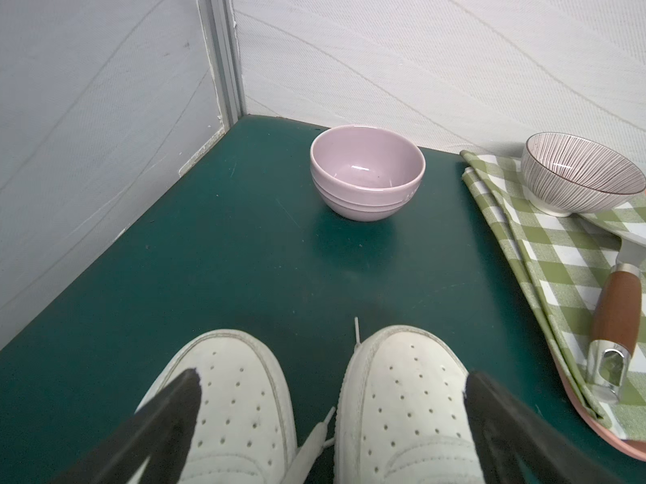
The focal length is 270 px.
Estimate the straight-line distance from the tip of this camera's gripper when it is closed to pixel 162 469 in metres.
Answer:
0.06

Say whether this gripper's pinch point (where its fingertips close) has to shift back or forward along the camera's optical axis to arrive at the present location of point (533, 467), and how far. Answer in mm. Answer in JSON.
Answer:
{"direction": "back", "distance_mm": 30}

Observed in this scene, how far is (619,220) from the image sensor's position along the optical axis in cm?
28.9

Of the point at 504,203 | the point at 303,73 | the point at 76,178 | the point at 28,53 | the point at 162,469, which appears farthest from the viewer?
the point at 303,73

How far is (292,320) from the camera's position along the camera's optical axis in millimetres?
211

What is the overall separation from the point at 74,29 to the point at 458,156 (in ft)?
1.44

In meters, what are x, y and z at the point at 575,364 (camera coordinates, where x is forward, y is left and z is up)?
(0.171, -0.166, -0.076)

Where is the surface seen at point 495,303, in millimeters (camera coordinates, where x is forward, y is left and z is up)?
(224, -147, -49)

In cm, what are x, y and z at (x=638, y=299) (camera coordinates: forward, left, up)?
(19.0, -23.5, -4.0)

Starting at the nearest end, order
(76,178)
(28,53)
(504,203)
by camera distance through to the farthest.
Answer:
(28,53) → (76,178) → (504,203)

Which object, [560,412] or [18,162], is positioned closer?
[560,412]

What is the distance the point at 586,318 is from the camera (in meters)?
0.21

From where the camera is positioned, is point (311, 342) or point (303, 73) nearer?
point (311, 342)

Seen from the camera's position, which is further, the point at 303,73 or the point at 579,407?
the point at 303,73

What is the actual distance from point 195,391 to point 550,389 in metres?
0.22

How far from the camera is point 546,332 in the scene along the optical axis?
0.19 m

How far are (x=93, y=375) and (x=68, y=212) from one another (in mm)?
160

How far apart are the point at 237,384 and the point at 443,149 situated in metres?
0.41

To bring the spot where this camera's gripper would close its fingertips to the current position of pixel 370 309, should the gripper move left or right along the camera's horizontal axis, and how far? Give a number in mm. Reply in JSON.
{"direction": "right", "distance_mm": 33}

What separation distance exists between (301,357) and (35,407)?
0.525ft

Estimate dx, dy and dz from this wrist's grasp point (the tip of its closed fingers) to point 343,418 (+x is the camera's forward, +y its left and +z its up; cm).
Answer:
(4.3, -0.6, -3.5)

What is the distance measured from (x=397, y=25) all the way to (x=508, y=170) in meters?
0.22

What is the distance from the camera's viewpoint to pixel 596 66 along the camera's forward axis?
0.970ft

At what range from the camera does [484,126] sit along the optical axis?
37.5cm

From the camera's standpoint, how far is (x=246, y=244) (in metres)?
0.26

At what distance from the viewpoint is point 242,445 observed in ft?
0.42

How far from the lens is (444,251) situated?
0.26m
